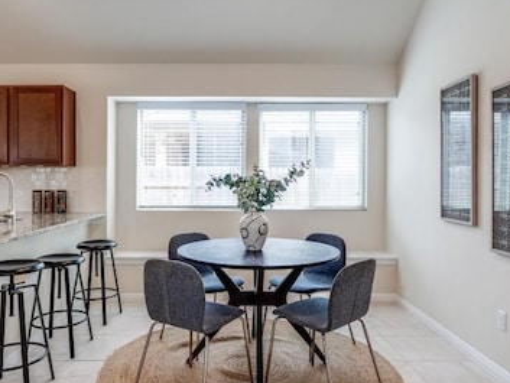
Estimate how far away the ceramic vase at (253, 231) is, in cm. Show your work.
Endpoints: (253, 211), (253, 251)
True span ≈ 27.4 cm
Span in pixels = 251 − 211 = 40 px
Focal length ≈ 420 px
Distance = focal length × true span ÷ span in pixels = 420 × 27.4 ÷ 40 = 287.7 cm
